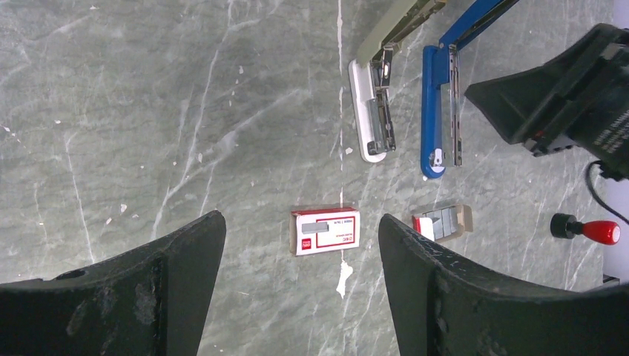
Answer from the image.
Report the depth value at the blue stapler. Report lengths in cm. -> 36.6
I want to know how far the spot at (492, 46) is from the camera. Report lengths in cm. -> 42.9
Can you tell how far the spot at (70, 265) is from the camera, in cm? -> 22.3
Point to any staples. -> (442, 222)
